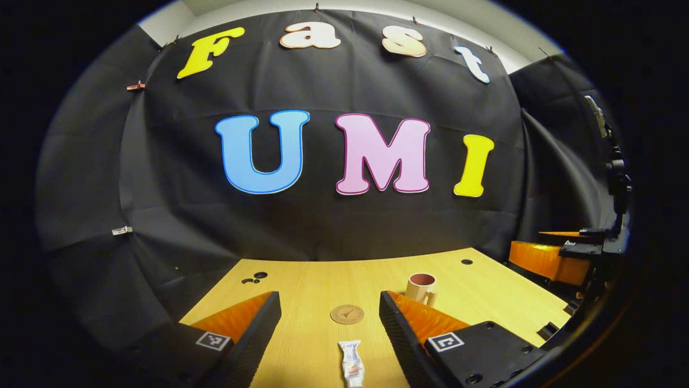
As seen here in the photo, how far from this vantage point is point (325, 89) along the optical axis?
0.630m

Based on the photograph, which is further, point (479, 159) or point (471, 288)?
point (479, 159)

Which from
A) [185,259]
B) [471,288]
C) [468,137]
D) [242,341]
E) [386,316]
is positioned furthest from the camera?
[468,137]

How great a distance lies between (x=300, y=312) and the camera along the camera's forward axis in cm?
44.4

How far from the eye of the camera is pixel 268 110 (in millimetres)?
620

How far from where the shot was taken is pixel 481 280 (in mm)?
549

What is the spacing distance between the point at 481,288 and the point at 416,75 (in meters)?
0.931

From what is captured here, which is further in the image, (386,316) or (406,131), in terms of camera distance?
(406,131)

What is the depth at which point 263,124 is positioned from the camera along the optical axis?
62.6 centimetres

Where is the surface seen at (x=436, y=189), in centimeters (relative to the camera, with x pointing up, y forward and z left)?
(2.3, 75.0, -37.2)

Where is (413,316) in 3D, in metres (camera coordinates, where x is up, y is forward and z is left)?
(-0.086, 0.099, -0.046)

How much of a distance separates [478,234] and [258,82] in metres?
1.247

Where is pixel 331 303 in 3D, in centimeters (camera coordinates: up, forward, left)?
(-35.6, 49.6, 3.4)

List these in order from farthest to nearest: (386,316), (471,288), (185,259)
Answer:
(185,259), (471,288), (386,316)

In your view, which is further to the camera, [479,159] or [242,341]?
[479,159]

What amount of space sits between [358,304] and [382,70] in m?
0.923

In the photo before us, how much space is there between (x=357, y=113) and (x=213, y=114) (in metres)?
0.545

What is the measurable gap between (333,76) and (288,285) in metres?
0.856

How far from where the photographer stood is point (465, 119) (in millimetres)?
687

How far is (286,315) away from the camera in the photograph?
1.384ft

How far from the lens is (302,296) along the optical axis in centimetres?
52.3

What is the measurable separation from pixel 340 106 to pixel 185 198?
0.717 metres

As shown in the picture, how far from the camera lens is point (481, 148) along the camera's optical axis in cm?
71.8
